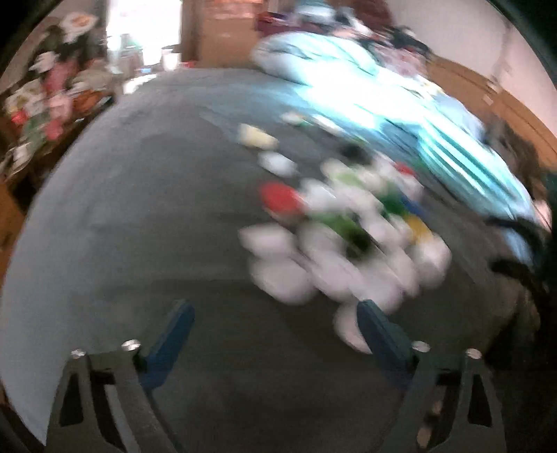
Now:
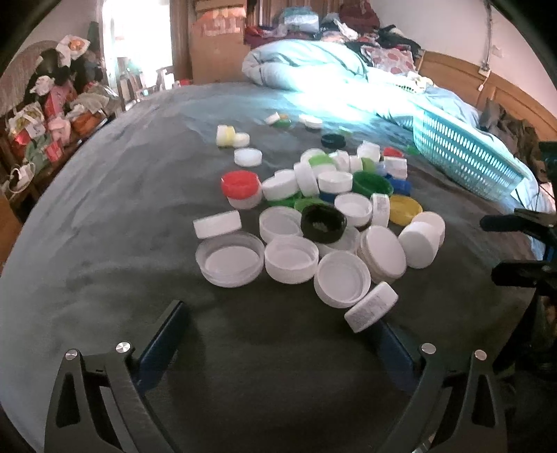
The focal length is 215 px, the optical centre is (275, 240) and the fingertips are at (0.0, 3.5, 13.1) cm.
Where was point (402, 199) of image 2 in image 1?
[412, 218]
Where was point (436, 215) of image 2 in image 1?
[441, 240]
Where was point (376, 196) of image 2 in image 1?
[393, 216]
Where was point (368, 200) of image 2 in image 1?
[388, 223]
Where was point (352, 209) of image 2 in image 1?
[376, 231]
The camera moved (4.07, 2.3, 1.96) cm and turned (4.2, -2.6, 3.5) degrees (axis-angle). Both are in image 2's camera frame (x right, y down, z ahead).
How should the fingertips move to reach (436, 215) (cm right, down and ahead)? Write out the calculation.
Match in image 1: (441, 240)
Lens distortion: too large to triangulate
Depth ~ 14.2 cm
Right of the camera ~ 13.5 cm
Down from the camera ~ -2.1 cm
Offset = (right, down, depth) - fingertips = (13.5, -2.1, 14.2) - (0.0, 3.5, 13.1) = (13.5, -5.6, 1.1) cm
Between the fingers? no
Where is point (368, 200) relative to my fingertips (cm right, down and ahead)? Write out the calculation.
Match in image 1: (388, 223)
Lens distortion: too large to triangulate
Depth ~ 15.6 cm
Right of the camera ~ 7.3 cm
Down from the camera ~ -3.1 cm
Offset = (right, down, depth) - fingertips = (7.3, -3.1, 15.6) - (0.0, 3.5, 13.1) = (7.3, -6.6, 2.5) cm
Between the fingers? no
